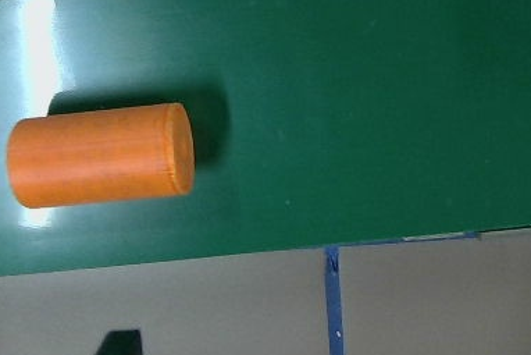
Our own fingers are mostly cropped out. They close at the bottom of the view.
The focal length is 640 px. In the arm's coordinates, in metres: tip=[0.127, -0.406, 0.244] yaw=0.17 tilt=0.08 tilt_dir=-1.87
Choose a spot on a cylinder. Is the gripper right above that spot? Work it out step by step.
Cylinder: at (116, 153)
Going straight down, the gripper lands at: (323, 165)
Error right in the picture ≈ -0.099 m
Error up in the picture ≈ 0.015 m
Picture right, in the arm's axes = (cos(yaw), sin(yaw)) = (cos(0.17), sin(0.17)) = (0.986, 0.169)
Picture up, in the arm's axes = (-sin(yaw), cos(yaw)) = (-0.169, 0.986)
Move = error right * picture right + error up * picture up = -0.099 * (0.986, 0.169) + 0.015 * (-0.169, 0.986) = (-0.100, -0.002) m
New position = tip + move = (0.127, -0.406) + (-0.100, -0.002) = (0.027, -0.408) m
Length of the move = sqrt((-0.100)^2 + (-0.002)^2) = 0.100 m
Lined up (within 0.02 m)? 0.100 >= 0.02, so no
